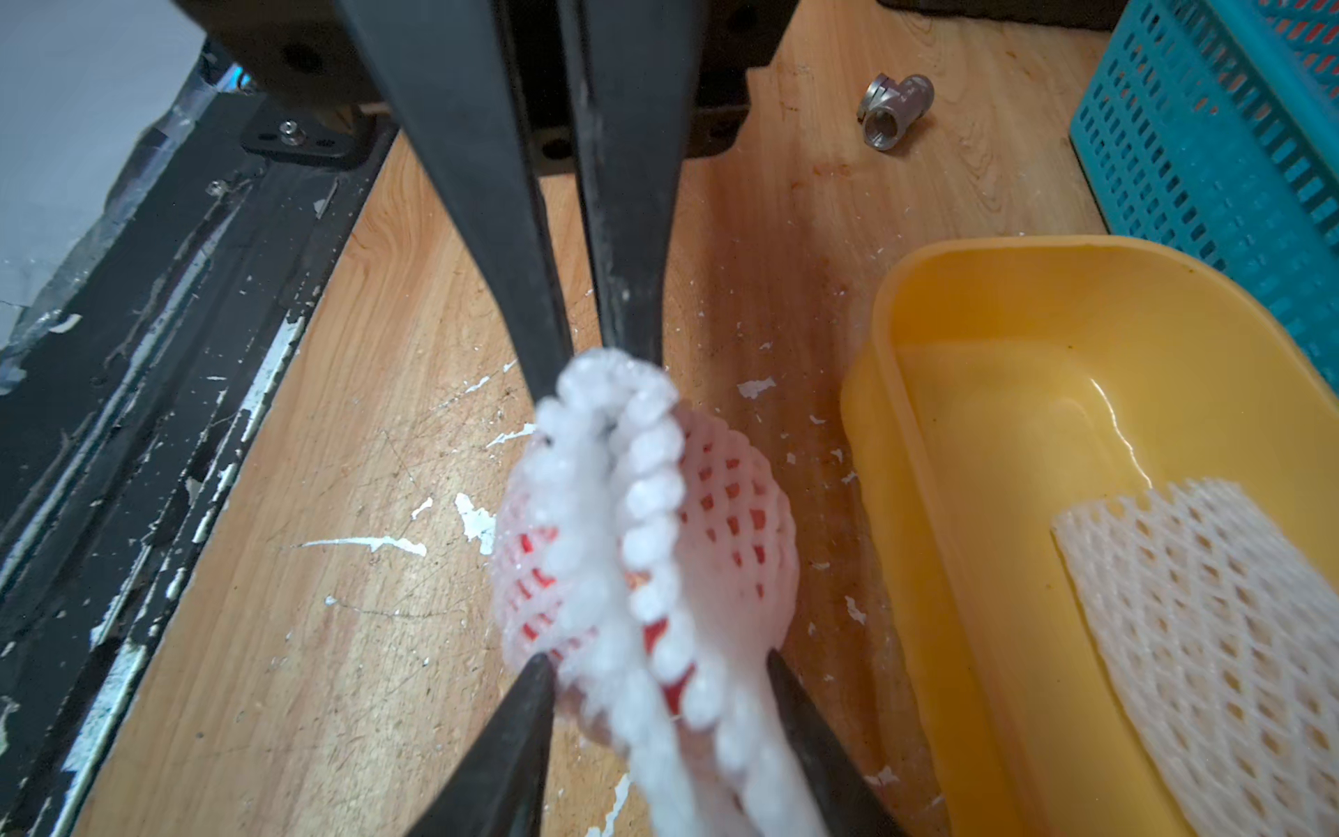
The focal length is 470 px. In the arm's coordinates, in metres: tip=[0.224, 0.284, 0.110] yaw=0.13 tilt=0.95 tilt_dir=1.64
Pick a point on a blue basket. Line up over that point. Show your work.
Blue basket: pixel (1206, 120)
Spot straight below the gripper: (658, 675)
Offset right in the picture: about 0.265 m
Offset up in the picture: about 0.220 m
Picture right, in the arm's axes = (cos(yaw), sin(yaw)) = (cos(0.13), sin(0.13)) = (0.992, 0.130)
Picture up, in the arm's axes = (-sin(yaw), cos(yaw)) = (-0.130, 0.992)
Move = offset right * picture right + offset up * picture up = 0.265 * (0.992, 0.130) + 0.220 * (-0.130, 0.992) = (0.234, 0.253) m
Target = tip + move = (0.224, 0.284) + (0.234, 0.253) = (0.458, 0.537) m
Distance to move = sqrt(0.234^2 + 0.253^2) = 0.345 m
Lined up to begin with (within 0.02 m)? 0.345 >= 0.02, so no
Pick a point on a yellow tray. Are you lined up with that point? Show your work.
Yellow tray: pixel (1067, 370)
Spot straight below the gripper: (658, 675)
Offset right in the picture: about 0.220 m
Offset up in the picture: about 0.131 m
Picture right, in the arm's axes = (cos(yaw), sin(yaw)) = (cos(0.13), sin(0.13)) = (0.992, 0.130)
Picture up, in the arm's axes = (-sin(yaw), cos(yaw)) = (-0.130, 0.992)
Move = offset right * picture right + offset up * picture up = 0.220 * (0.992, 0.130) + 0.131 * (-0.130, 0.992) = (0.201, 0.159) m
Target = tip + move = (0.224, 0.284) + (0.201, 0.159) = (0.425, 0.443) m
Distance to move = sqrt(0.201^2 + 0.159^2) = 0.256 m
Lined up (within 0.02 m)? 0.256 >= 0.02, so no
